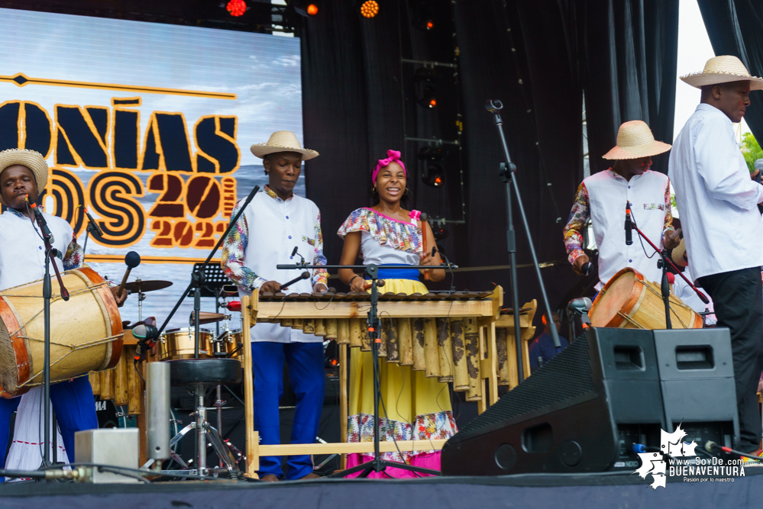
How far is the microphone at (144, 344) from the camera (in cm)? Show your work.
Edge pixels: (141, 324), (141, 360)
Real size across the view ≈ 22.0 cm
Apparent size = 360 − 324 = 36 px
Focal length ≈ 770 px
Distance = focal length × real size / apparent size = 770 × 22.0 / 36 = 470.6 cm
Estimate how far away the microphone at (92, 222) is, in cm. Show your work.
Edge pixels: (83, 209), (102, 235)
Real size across the view ≈ 18.9 cm
Apparent size = √((102 − 83)² + (235 − 209)²) = 32 px
Distance = focal length × real size / apparent size = 770 × 18.9 / 32 = 454.8 cm
